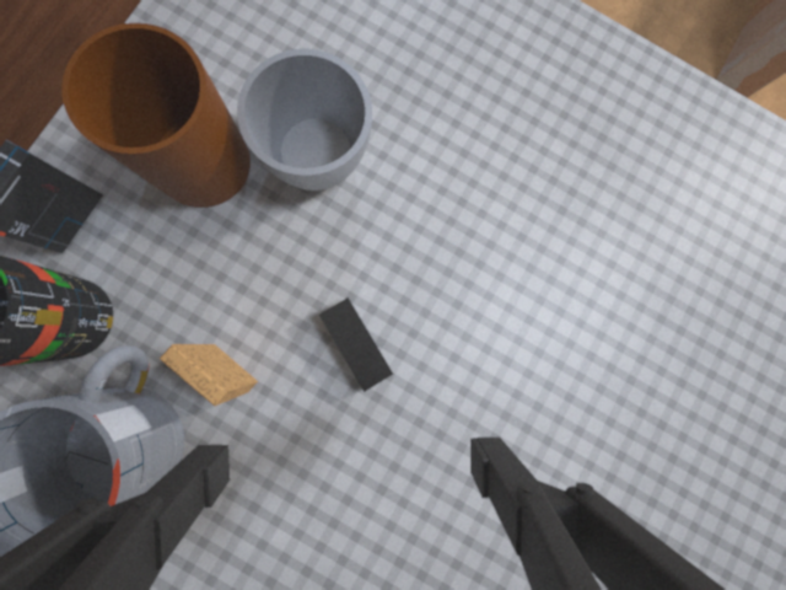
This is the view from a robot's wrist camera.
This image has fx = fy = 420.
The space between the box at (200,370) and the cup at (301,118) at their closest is 116 millimeters.
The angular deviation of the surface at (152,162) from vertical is 1 degree.
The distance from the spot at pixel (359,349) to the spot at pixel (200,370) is 99 millimeters.
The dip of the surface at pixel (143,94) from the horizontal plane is 89 degrees.
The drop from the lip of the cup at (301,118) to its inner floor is 54 millimeters.
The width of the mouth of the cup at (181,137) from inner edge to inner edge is 66 millimeters.
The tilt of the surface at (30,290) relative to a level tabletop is 89 degrees.
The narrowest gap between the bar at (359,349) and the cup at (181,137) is 108 millimeters.
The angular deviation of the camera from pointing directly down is 7 degrees.
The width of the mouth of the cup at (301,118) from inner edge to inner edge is 73 millimeters.
